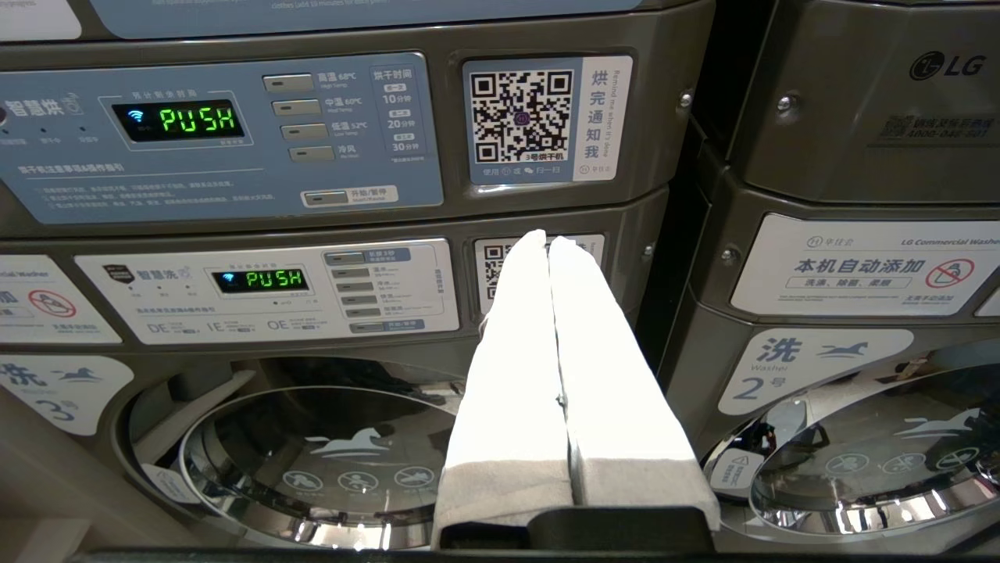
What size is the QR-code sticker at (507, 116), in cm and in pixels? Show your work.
Actual size ≈ 6.2 cm
Endpoints: (472, 117), (572, 115)
Apparent size = √((572 - 472)² + (117 - 115)²) = 100 px
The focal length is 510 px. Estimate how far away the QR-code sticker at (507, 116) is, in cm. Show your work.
Depth = focal length × actual size / apparent size = 510 × 6.2 / 100 = 31.6 cm
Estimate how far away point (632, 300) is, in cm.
46.8
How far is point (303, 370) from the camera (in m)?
0.512
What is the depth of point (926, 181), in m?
0.347
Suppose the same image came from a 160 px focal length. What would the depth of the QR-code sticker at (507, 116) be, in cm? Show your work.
Depth = focal length × actual size / apparent size = 160 × 6.2 / 100 = 9.9 cm
